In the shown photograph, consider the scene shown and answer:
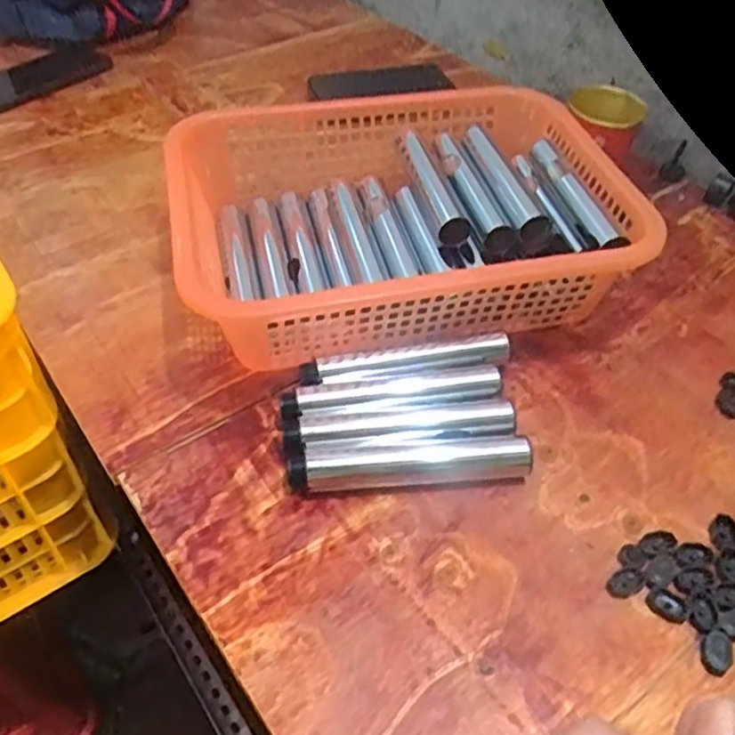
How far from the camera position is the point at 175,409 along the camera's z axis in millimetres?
478

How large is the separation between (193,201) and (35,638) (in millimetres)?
724

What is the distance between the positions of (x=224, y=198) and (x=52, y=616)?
2.171ft

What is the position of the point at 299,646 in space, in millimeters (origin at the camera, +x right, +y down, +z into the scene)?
(-36, 149, 370)

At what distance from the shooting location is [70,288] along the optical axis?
21.81 inches

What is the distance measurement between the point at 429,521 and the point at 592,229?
10.36 inches

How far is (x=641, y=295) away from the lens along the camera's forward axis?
567 mm

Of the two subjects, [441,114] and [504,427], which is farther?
[441,114]

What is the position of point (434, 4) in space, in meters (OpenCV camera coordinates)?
(0.083, -0.448, 0.854)

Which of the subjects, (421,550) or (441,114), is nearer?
(421,550)

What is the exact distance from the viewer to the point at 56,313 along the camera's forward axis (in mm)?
538

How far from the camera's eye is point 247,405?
1.581ft

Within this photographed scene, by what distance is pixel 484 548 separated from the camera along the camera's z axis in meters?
0.410

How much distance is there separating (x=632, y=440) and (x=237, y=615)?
0.917 ft

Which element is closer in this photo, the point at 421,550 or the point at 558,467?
the point at 421,550

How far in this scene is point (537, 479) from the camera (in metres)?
0.443

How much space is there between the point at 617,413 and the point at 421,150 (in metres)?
0.288

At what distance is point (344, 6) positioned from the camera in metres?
0.908

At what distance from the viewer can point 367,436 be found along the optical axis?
1.463 feet

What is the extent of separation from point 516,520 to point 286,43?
654 mm

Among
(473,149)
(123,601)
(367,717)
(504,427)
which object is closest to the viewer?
(367,717)

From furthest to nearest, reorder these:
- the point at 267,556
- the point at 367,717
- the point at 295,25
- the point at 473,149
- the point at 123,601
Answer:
1. the point at 123,601
2. the point at 295,25
3. the point at 473,149
4. the point at 267,556
5. the point at 367,717

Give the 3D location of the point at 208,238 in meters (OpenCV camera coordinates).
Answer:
(-0.121, -0.098, 0.526)
